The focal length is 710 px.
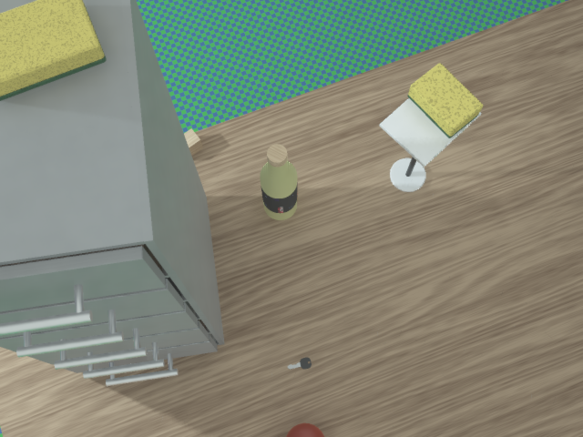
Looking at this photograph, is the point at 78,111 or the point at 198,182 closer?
the point at 78,111

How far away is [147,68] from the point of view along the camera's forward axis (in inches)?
28.45

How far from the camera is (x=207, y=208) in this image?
1253 mm

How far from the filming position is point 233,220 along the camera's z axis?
4.148 ft

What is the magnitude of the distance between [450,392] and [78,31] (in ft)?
2.741

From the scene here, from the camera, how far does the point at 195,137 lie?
127.3 centimetres

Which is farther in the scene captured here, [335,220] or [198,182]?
[335,220]

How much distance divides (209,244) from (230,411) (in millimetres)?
274

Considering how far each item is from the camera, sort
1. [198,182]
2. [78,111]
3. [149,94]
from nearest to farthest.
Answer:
1. [78,111]
2. [149,94]
3. [198,182]

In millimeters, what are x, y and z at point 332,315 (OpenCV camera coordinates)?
(69, 165, 1211)

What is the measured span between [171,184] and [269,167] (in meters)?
0.318

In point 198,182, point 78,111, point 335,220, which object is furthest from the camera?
point 335,220

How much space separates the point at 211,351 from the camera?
1.178 meters

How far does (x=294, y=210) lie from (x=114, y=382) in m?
0.417

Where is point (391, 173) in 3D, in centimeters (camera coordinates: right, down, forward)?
(17.9, -8.1, 128.2)

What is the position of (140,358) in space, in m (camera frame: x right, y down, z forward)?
(-0.238, 0.221, 1.127)

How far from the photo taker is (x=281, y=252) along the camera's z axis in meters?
1.246

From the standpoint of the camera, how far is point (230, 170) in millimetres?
1294

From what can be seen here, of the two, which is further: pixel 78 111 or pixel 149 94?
pixel 149 94

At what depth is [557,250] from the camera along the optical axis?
4.080 ft

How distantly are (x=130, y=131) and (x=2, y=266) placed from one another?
159 mm

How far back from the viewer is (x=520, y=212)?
4.152ft

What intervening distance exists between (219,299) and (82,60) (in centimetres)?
64.9
